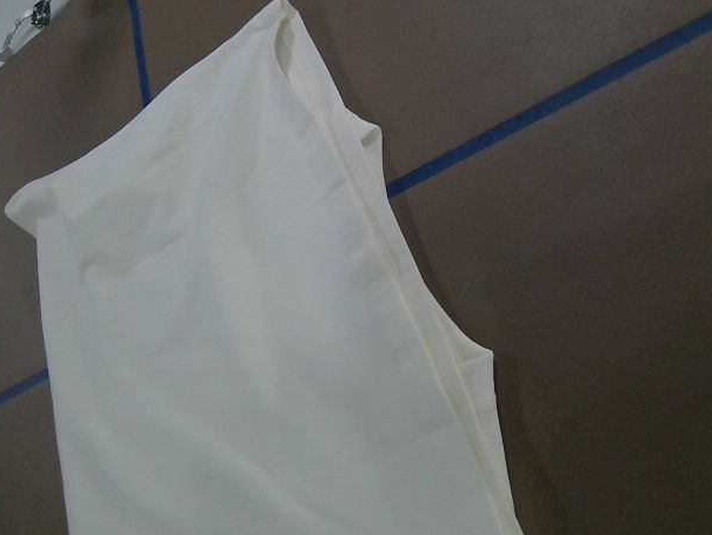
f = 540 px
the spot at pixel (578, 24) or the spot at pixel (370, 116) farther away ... spot at pixel (370, 116)
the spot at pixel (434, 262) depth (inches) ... 12.6
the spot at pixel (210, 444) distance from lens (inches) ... 14.3
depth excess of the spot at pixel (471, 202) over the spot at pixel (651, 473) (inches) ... 2.9
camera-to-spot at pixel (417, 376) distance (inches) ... 12.0
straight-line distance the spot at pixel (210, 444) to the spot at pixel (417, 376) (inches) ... 6.1
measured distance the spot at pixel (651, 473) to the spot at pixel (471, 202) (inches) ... 6.5
